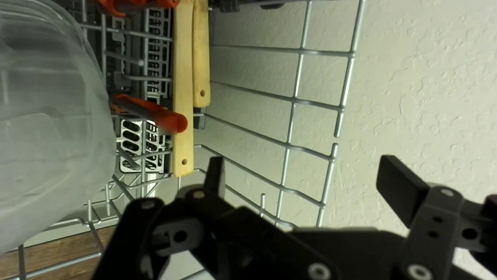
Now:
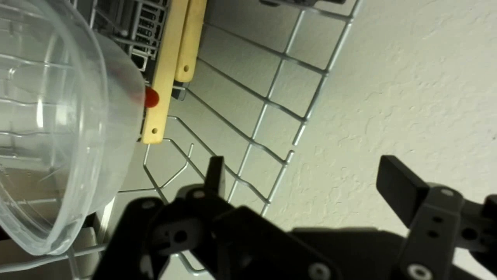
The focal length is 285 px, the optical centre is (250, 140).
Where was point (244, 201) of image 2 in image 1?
[295, 209]
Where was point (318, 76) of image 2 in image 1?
[344, 59]
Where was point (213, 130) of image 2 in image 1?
[245, 146]
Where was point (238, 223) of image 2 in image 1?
on the gripper
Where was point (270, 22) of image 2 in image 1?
[276, 22]
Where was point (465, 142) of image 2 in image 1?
out of view
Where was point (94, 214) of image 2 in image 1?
hidden
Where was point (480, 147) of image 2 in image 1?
out of view
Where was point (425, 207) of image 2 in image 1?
on the gripper
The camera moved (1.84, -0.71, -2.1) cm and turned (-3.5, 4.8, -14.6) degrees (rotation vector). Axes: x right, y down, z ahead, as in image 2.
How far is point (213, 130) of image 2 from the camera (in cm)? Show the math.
In image 1: (245, 146)
Lens distortion: small
Corrected for the turn = (245, 146) rotated by (3.5, -4.8, 14.6) degrees = (222, 124)
Shift in x = 222 − 213 = 9 px, too small to triangulate
Estimated depth ≈ 50.1 cm
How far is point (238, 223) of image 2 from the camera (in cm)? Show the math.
In image 1: it moves with the camera, so can't triangulate
Estimated depth ≈ 9.1 cm
